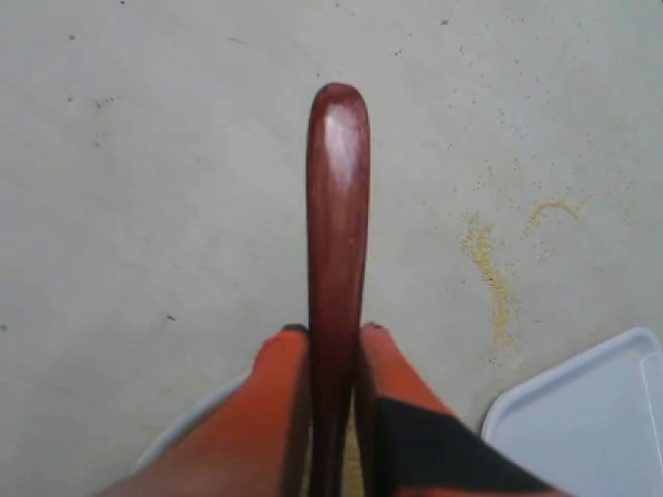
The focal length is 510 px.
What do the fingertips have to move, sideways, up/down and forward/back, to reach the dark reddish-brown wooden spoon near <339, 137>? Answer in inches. That's 0.0 inches right, 2.1 inches up and 0.2 inches back.
